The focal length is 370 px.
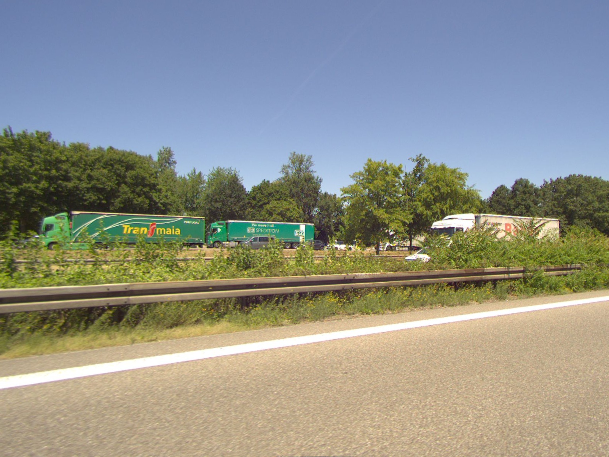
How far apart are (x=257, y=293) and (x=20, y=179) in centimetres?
5547

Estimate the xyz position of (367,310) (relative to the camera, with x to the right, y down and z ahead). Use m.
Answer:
(1.22, 1.51, 7.16)

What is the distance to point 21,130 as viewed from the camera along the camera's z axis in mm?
48927

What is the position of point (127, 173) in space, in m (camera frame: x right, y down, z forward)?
(-24.07, -7.29, 52.63)

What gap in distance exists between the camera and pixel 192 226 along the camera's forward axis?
4662 cm

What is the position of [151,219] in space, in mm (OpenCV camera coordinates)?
(-17715, -992, 44581)

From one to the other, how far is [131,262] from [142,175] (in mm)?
52187

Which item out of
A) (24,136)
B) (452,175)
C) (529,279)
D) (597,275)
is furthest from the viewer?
(24,136)

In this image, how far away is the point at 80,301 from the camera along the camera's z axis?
17.4ft

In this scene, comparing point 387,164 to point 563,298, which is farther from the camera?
point 387,164

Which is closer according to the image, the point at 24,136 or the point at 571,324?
the point at 571,324

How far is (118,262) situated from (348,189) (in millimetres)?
33953

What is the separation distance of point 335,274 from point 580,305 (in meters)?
5.46

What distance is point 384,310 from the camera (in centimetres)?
709

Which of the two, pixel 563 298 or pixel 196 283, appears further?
pixel 563 298

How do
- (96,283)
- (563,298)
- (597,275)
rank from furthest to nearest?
(597,275)
(563,298)
(96,283)

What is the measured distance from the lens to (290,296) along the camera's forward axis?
7.69 meters

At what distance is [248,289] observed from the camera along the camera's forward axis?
6.48 metres

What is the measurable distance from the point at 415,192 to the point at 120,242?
39534 millimetres

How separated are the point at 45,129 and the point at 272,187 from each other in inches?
1568

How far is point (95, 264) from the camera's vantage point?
679cm

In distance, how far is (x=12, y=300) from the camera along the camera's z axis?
4996mm

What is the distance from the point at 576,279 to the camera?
427 inches
